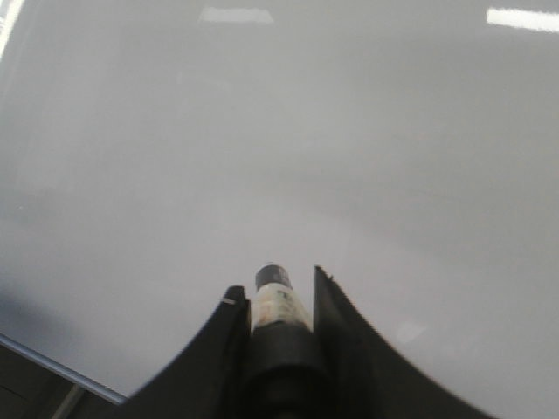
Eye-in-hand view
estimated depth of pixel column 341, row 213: 0.289 m
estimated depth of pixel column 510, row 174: 0.237 m
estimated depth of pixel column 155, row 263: 0.387 m
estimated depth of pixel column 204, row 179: 0.333 m
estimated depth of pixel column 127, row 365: 0.456 m
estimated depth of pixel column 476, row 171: 0.244 m
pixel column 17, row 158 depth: 0.426 m
